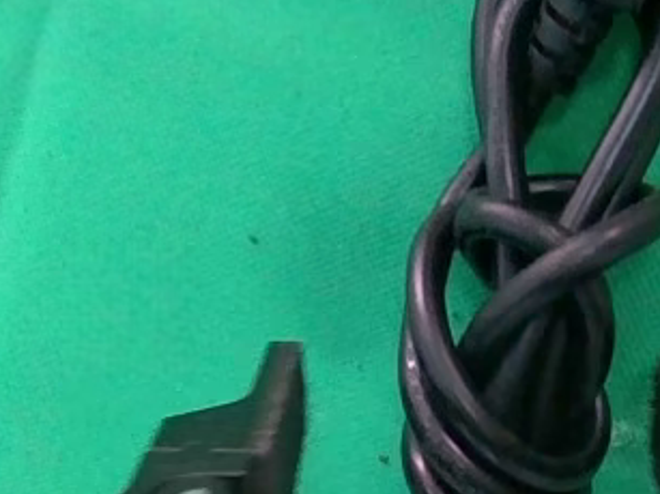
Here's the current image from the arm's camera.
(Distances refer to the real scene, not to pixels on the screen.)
What's the as-the-crow-flies distance from the spot at pixel (x=196, y=39) to the spot at pixel (x=228, y=452)? Answer in a sentence.
The vector from the spot at pixel (x=196, y=39) to the spot at pixel (x=228, y=452) has a length of 10.0 cm.

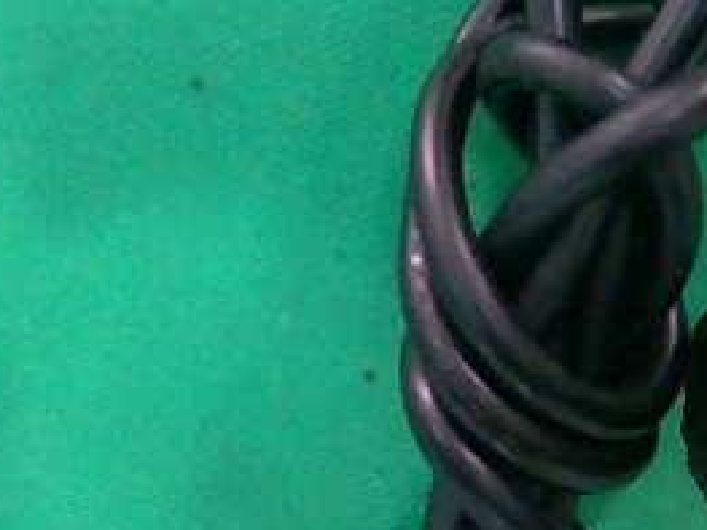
What's the as-the-crow-flies distance from the spot at pixel (x=192, y=168) to the spot at pixel (x=133, y=334)? Answer in a sentence.
The vector from the spot at pixel (x=192, y=168) to the spot at pixel (x=133, y=334) has a length of 2.9 cm.

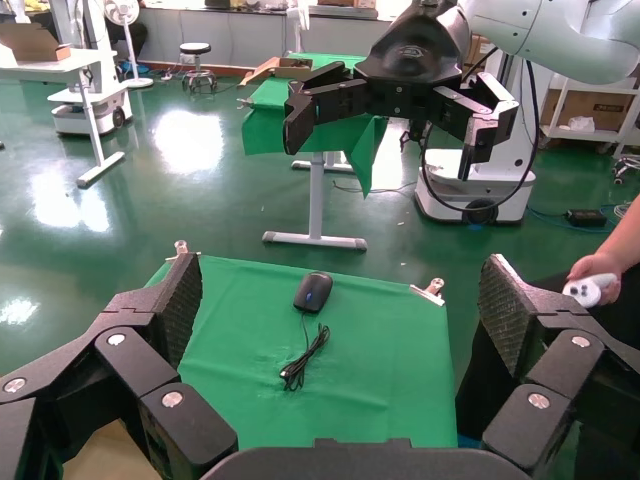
What's the as-the-crow-flies distance from the spot at pixel (x=346, y=371) to the mouse at pixel (x=313, y=291)? Answer in a sentence.
The vector from the spot at pixel (x=346, y=371) to the mouse at pixel (x=313, y=291) has a length of 19.6 cm.

